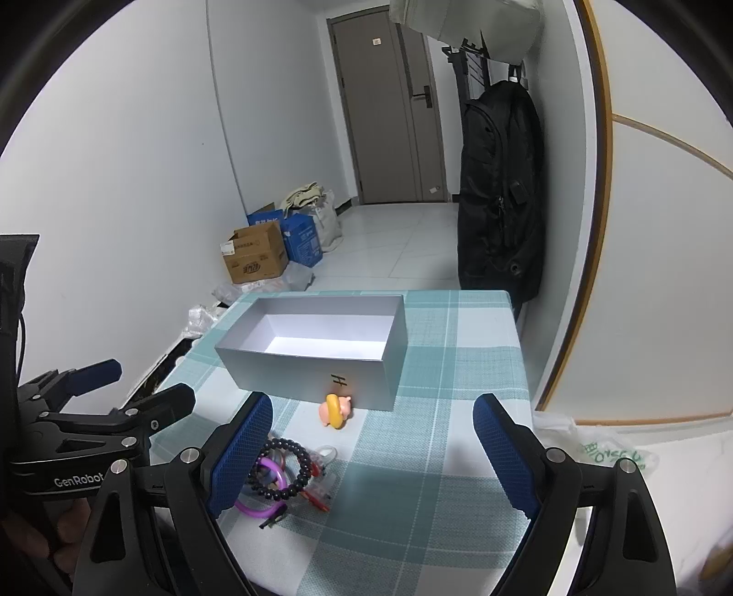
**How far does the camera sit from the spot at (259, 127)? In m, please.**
1.279

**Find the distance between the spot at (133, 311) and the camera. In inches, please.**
31.0

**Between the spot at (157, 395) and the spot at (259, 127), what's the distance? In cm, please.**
173.9

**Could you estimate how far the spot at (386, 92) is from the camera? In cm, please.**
184.3

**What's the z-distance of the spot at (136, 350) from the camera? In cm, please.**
80.9

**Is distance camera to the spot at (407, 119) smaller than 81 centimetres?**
no

